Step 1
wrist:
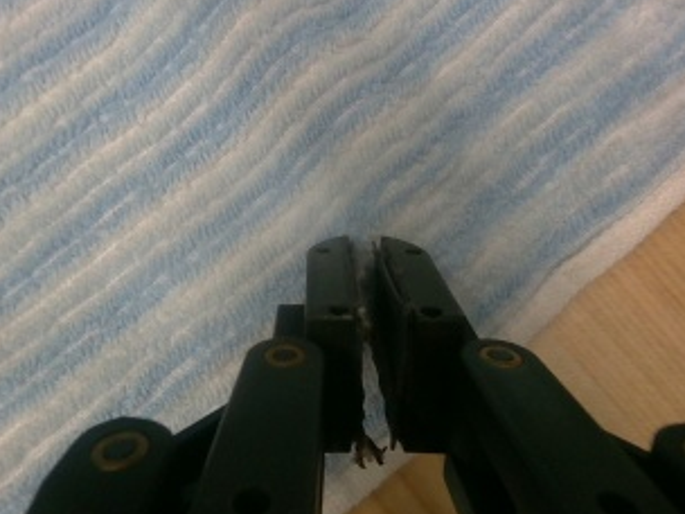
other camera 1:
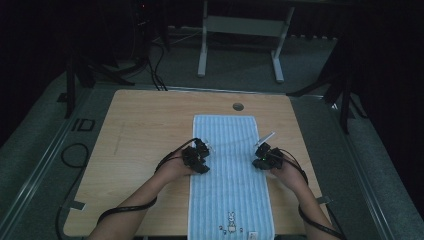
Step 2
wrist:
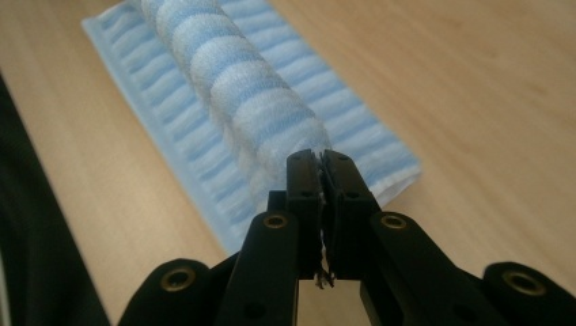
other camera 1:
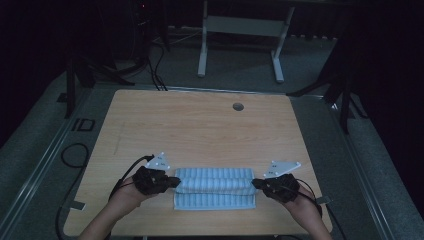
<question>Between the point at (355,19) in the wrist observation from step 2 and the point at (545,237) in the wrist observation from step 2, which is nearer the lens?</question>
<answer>The point at (545,237) in the wrist observation from step 2.</answer>
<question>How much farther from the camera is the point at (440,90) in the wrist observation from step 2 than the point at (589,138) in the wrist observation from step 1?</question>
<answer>11 cm.</answer>
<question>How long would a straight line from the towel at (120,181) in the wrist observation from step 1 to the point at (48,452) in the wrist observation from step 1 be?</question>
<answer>6 cm.</answer>
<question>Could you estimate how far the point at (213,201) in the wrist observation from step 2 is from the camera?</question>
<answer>19 cm.</answer>
